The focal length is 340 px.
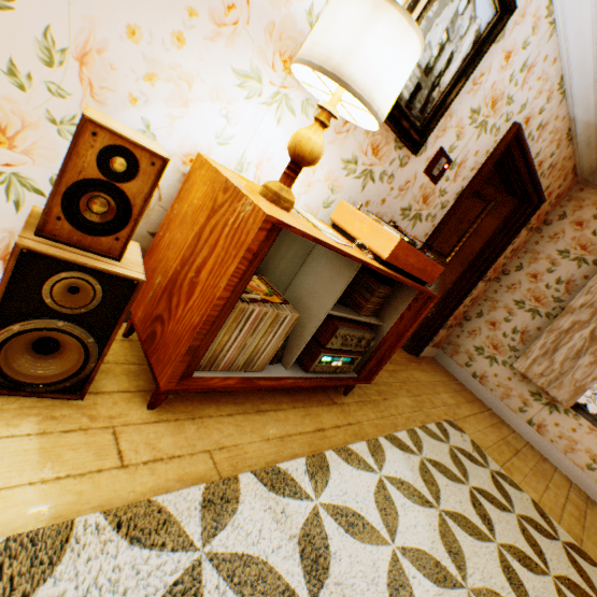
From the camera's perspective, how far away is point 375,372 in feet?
8.03

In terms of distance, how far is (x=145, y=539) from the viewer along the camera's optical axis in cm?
106

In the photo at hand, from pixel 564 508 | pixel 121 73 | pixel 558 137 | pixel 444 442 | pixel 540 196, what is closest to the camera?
pixel 121 73

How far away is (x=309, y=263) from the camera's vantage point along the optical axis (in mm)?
1970

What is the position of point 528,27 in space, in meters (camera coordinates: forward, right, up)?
(2.20, 1.54, 1.82)

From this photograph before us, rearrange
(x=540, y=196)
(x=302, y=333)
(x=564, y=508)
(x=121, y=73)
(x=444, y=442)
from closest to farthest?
1. (x=121, y=73)
2. (x=302, y=333)
3. (x=444, y=442)
4. (x=564, y=508)
5. (x=540, y=196)

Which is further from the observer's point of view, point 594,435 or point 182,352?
point 594,435

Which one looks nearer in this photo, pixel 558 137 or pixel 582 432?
pixel 558 137

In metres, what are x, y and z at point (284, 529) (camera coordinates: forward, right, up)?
(1.34, -0.05, -0.87)

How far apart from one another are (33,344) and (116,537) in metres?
0.68

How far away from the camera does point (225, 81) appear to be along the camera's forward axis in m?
1.43

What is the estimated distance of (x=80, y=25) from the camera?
111 centimetres

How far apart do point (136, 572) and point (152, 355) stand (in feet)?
2.34

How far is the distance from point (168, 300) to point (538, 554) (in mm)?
2706

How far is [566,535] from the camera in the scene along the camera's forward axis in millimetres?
2641

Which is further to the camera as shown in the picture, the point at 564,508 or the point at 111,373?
the point at 564,508

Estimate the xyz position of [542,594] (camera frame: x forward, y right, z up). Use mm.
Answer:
(1874, 1308, -1577)

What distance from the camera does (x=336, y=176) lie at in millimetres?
2071

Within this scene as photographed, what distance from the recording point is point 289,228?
47.5 inches

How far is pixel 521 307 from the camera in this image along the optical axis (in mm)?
4483

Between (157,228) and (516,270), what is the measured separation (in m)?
4.66

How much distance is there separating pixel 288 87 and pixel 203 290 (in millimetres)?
1062

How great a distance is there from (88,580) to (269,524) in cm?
61
